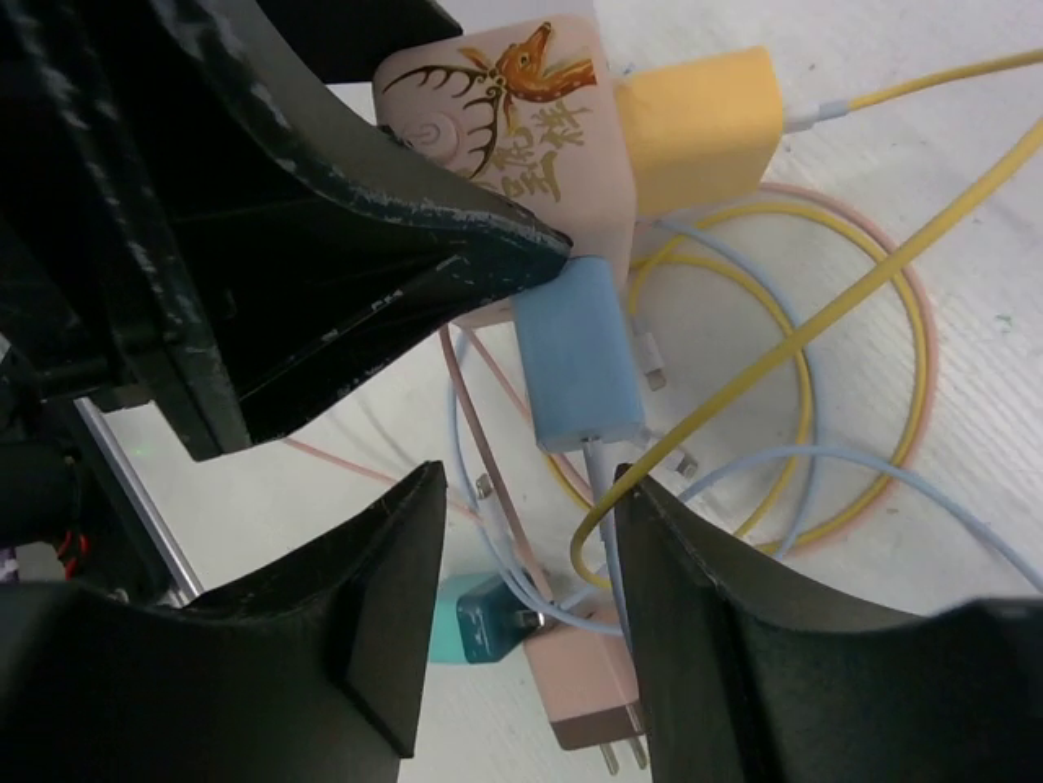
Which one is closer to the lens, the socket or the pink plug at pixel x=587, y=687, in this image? The socket.
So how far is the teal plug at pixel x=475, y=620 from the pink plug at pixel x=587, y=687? ~5 centimeters.
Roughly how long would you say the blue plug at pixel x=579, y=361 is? ~4 centimeters.
